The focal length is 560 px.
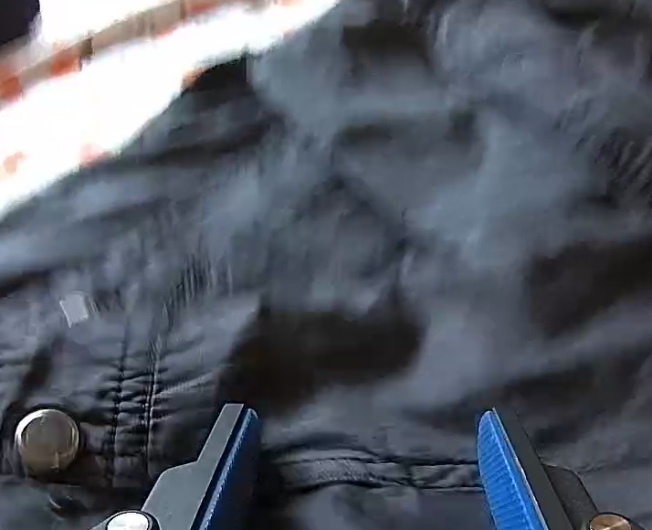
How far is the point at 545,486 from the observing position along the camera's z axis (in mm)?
87

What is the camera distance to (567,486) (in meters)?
0.09

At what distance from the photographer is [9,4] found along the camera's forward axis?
1.449 ft

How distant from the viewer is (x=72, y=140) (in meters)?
0.30

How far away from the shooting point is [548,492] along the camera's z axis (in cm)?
8.4

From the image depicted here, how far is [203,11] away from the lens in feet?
1.36

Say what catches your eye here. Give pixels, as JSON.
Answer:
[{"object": "jacket", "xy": [464, 221]}, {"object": "metal snap", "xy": [48, 439]}]

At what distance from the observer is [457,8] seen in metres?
0.32
